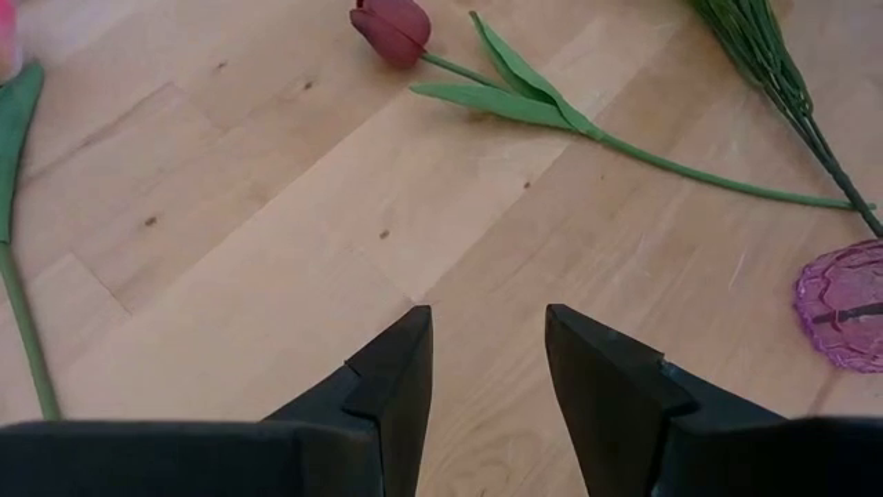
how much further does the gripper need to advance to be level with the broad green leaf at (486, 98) roughly 17.7 cm
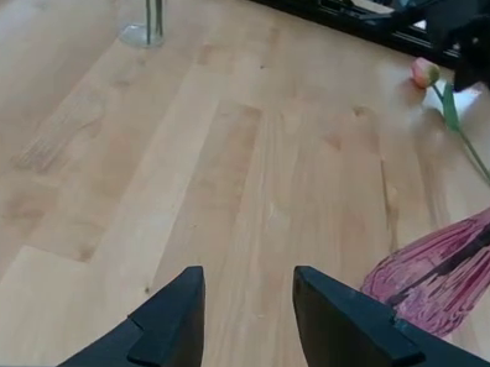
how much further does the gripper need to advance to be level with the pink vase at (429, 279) roughly 14.8 cm
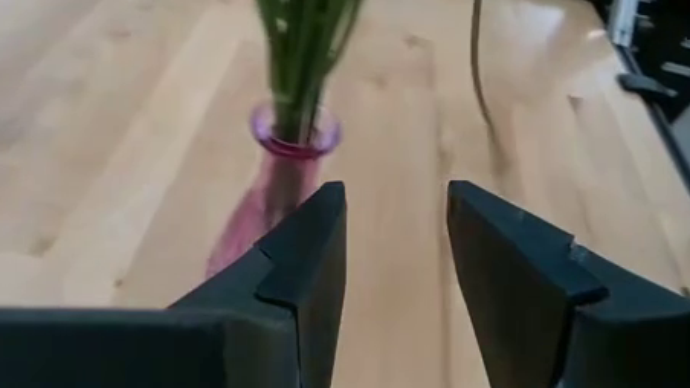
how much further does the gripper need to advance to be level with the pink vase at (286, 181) roughly 9.4 cm
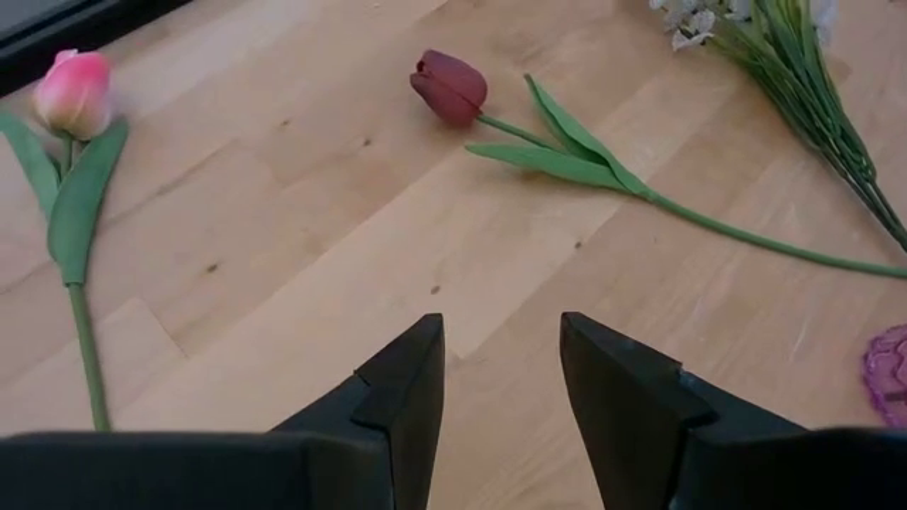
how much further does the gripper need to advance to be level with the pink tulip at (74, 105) roughly 16.8 cm
